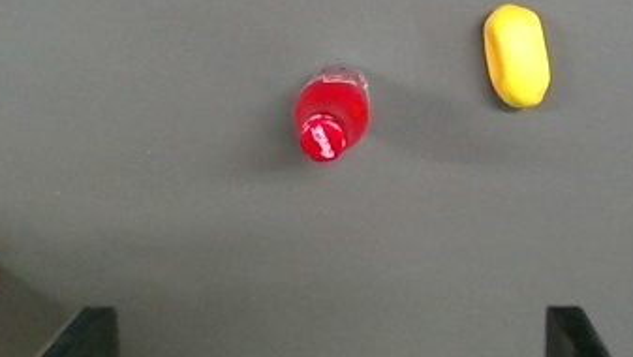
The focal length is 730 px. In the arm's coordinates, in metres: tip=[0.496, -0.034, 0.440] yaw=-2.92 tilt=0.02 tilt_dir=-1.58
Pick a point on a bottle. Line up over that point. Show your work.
Bottle: at (333, 100)
Where the gripper would land: (355, 94)
Error right in the image: about -0.015 m
Error up in the image: about -0.001 m
Image right, in the arm's axes = (cos(yaw), sin(yaw)) = (cos(-2.92), sin(-2.92)) = (-0.976, -0.220)
Image up, in the arm's axes = (-sin(yaw), cos(yaw)) = (0.220, -0.976)
Move = error right * image right + error up * image up = -0.015 * (-0.976, -0.220) + (-0.001) * (0.220, -0.976) = (0.014, 0.004) m
Goal = tip + move = (0.496, -0.034) + (0.014, 0.004) = (0.510, -0.030) m
Distance to move = sqrt(0.014^2 + 0.004^2) = 0.015 m
Already lined up (within 0.02 m)? 0.015 < 0.02, so yes
